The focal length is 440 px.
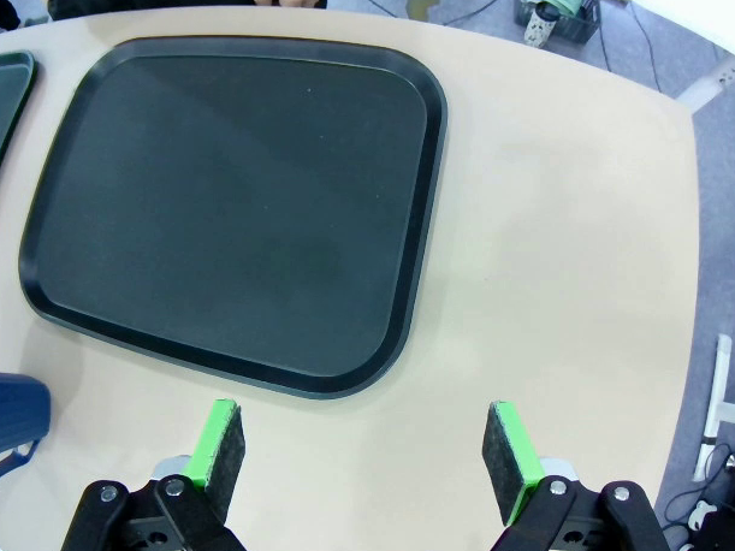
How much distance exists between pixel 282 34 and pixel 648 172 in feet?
1.113

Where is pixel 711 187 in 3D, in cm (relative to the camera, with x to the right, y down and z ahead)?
(116.9, -30.5, 113.1)

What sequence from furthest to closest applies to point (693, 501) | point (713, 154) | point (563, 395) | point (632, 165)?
point (713, 154) > point (693, 501) > point (632, 165) > point (563, 395)

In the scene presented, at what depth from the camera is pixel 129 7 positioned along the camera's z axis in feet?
1.235

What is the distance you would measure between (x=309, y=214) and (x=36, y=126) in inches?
12.68

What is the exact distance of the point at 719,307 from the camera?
3.541 ft

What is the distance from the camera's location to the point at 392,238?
0.304 metres

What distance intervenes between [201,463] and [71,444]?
0.304 meters

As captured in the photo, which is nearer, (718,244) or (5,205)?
(5,205)

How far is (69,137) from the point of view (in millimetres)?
327

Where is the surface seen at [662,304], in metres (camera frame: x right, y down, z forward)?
(0.237, 0.023, 0.295)

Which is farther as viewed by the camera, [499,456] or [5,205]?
[5,205]

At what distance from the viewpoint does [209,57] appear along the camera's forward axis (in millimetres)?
334

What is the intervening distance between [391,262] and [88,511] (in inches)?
9.82

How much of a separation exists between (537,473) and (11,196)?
0.483 meters

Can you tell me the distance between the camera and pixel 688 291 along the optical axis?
295 mm

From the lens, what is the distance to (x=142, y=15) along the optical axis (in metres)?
0.353

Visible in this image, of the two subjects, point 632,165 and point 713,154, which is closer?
point 632,165

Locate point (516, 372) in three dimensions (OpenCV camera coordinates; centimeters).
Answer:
(10.6, 6.9, 29.3)

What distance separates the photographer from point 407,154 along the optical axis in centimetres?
31.3

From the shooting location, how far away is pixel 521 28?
126.5 centimetres

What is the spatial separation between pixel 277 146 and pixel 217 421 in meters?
0.247

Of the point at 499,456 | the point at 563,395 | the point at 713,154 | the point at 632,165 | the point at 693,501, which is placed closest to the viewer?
the point at 499,456
